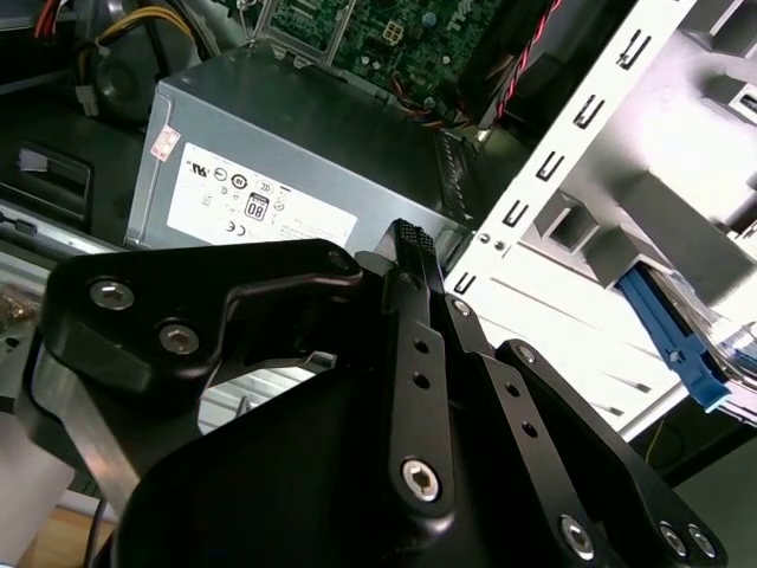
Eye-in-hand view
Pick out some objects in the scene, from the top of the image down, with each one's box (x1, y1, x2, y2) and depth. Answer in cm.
- green circuit board: [334, 0, 503, 103]; 29.0 cm
- red black twisted cable: [497, 0, 563, 118]; 15.8 cm
- open metal computer case: [0, 0, 757, 440]; 18.1 cm
- gray metal power supply: [127, 46, 472, 258]; 19.1 cm

